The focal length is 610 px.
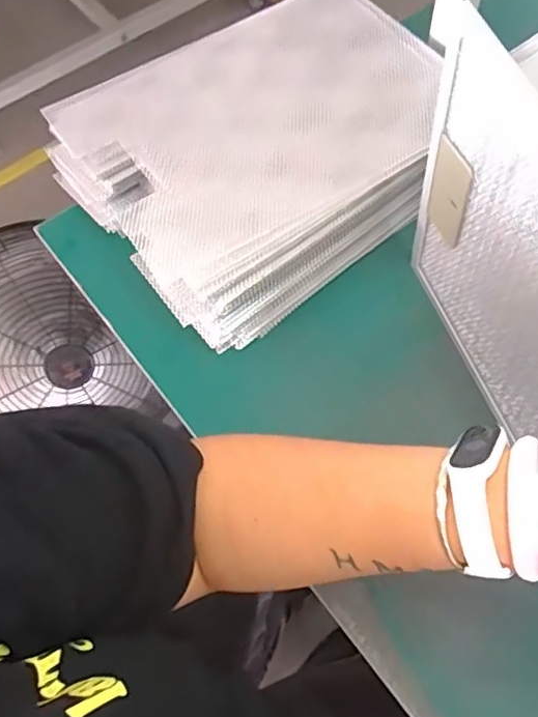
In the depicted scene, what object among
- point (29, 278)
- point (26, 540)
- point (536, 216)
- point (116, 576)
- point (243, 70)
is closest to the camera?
point (26, 540)

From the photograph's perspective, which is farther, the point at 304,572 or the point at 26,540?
the point at 304,572

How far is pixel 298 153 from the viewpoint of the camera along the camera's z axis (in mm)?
542

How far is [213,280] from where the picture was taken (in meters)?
0.492

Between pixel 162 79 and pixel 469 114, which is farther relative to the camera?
pixel 162 79

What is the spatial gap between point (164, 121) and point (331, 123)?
15.9 centimetres

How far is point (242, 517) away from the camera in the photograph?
13.53 inches

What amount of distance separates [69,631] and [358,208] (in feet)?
1.278

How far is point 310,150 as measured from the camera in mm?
540

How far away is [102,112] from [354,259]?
279mm

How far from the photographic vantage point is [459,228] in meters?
0.448

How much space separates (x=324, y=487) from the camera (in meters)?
0.319

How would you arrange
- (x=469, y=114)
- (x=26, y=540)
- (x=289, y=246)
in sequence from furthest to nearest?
(x=289, y=246) → (x=469, y=114) → (x=26, y=540)

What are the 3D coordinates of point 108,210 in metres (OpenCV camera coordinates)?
(-0.147, -0.137, 0.579)

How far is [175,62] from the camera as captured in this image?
61.6cm

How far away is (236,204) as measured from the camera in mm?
520

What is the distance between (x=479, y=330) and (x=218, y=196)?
244mm

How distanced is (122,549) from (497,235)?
297 mm

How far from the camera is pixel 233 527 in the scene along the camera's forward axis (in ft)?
1.146

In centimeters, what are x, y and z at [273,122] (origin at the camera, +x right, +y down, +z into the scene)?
(0.5, -21.6, 56.2)

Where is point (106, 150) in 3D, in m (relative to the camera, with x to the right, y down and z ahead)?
(-0.143, -0.185, 0.557)

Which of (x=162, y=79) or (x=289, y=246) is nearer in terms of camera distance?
(x=289, y=246)

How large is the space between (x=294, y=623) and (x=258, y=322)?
0.771 meters
